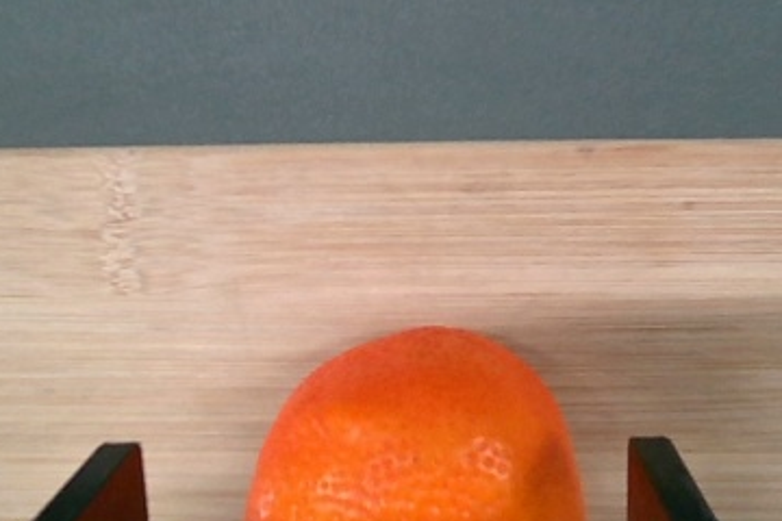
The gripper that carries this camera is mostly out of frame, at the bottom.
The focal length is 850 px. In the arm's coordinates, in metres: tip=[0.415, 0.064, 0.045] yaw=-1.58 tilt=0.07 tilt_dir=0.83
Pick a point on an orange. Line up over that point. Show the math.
Orange: at (415, 506)
Where the gripper would land: (390, 496)
Offset right in the image ≈ 0.007 m
Offset up in the image ≈ 0.006 m
Image right, in the arm's axes = (cos(yaw), sin(yaw)) = (cos(-1.58), sin(-1.58)) = (-0.009, -1.000)
Image up, in the arm's axes = (-sin(yaw), cos(yaw)) = (1.000, -0.009)
Move = offset right * image right + offset up * image up = 0.007 * (-0.009, -1.000) + 0.006 * (1.000, -0.009) = (0.006, -0.007) m
Target = tip + move = (0.415, 0.064) + (0.006, -0.007) = (0.421, 0.057) m
Distance to move = sqrt(0.006^2 + (-0.007)^2) = 0.009 m
Lined up already (within 0.02 m)? 0.009 < 0.02, so yes
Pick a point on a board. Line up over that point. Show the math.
Board: at (611, 257)
Where the gripper would land: (390, 496)
Offset right in the image ≈ 0.049 m
Offset up in the image ≈ 0.041 m
Image right, in the arm's axes = (cos(yaw), sin(yaw)) = (cos(-1.58), sin(-1.58)) = (-0.009, -1.000)
Image up, in the arm's axes = (-sin(yaw), cos(yaw)) = (1.000, -0.009)
Move = offset right * image right + offset up * image up = 0.049 * (-0.009, -1.000) + 0.041 * (1.000, -0.009) = (0.041, -0.049) m
Target = tip + move = (0.415, 0.064) + (0.041, -0.049) = (0.456, 0.015) m
Distance to move = sqrt(0.041^2 + (-0.049)^2) = 0.064 m
Lined up already (within 0.02 m)? 0.064 >= 0.02, so no
